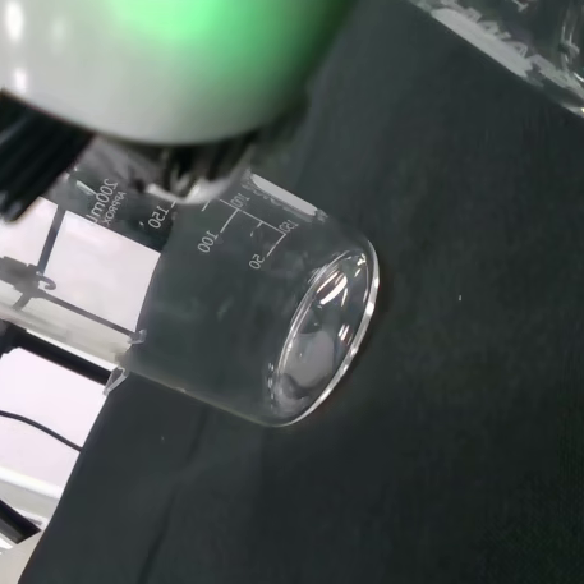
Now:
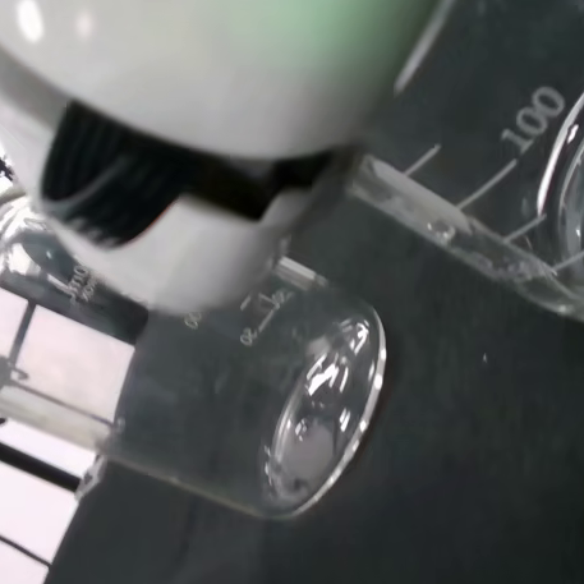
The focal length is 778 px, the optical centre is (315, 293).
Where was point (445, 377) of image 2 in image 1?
[427, 312]
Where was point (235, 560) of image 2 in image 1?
[240, 460]
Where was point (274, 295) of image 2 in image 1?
[281, 226]
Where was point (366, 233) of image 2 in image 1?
[373, 164]
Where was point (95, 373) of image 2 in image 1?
[113, 294]
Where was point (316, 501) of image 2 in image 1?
[310, 414]
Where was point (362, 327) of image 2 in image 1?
[359, 258]
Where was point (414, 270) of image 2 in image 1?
[411, 207]
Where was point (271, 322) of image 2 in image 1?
[277, 249]
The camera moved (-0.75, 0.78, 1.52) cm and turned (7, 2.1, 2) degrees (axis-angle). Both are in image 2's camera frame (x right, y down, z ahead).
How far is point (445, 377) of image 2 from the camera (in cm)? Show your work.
Same point in image 1: (427, 312)
Lens distortion: small
Corrected for the turn = (427, 312) rotated by (-7, -2.1, -2) degrees = (401, 404)
Parallax in x = 401 - 445 = -44 px
Pixels from centre = 401 - 315 = 86 px
Depth = (focal length * move right - pixels from centre * move ahead) / parallax = (778 * (-0.75) - 86 * 1.52) / (-44) = (-583.5 - 130.72) / (-44) = -714.22 / (-44) = 16.2 cm
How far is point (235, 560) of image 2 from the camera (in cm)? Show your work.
Same point in image 1: (240, 460)
Lens distortion: small
Corrected for the turn = (240, 460) rotated by (-7, -2.1, -2) degrees = (216, 567)
Parallax in x = 216 - 235 = -19 px
Pixels from centre = 216 - 315 = -99 px
Depth = (focal length * move right - pixels from centre * move ahead) / parallax = (778 * (-0.75) - (-99) * 1.52) / (-19) = (-583.5 - (-150.48)) / (-19) = -433.02 / (-19) = 22.8 cm
